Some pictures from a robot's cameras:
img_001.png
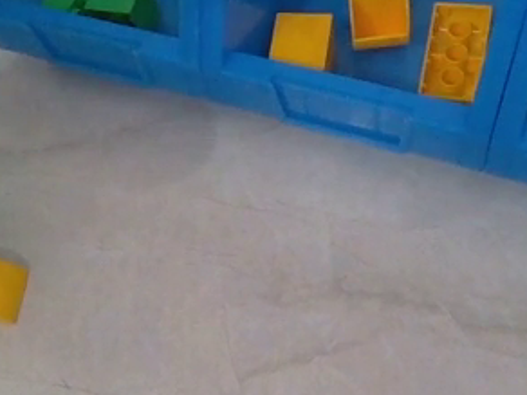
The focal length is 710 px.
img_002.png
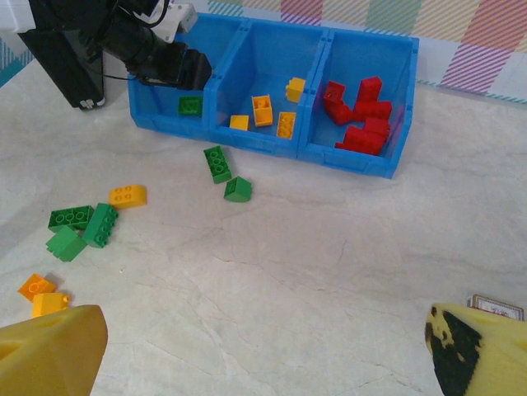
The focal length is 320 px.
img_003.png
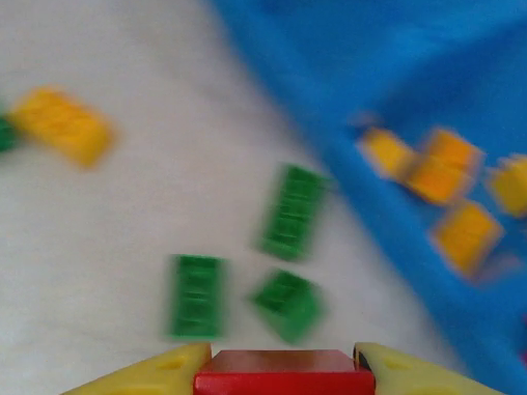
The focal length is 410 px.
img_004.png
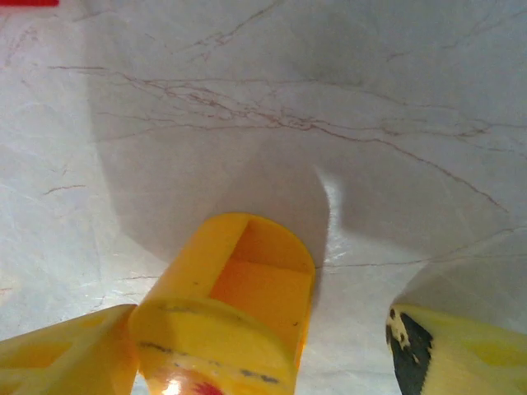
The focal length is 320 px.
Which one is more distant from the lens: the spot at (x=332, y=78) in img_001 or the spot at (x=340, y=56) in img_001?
Looks like the spot at (x=340, y=56) in img_001.
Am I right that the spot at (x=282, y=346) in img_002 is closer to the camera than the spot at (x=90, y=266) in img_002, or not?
yes
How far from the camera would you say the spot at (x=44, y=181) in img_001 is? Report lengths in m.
0.432 metres.
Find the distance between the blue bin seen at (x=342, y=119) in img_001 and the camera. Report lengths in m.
I'd estimate 0.374 metres.
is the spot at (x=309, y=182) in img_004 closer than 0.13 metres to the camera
yes
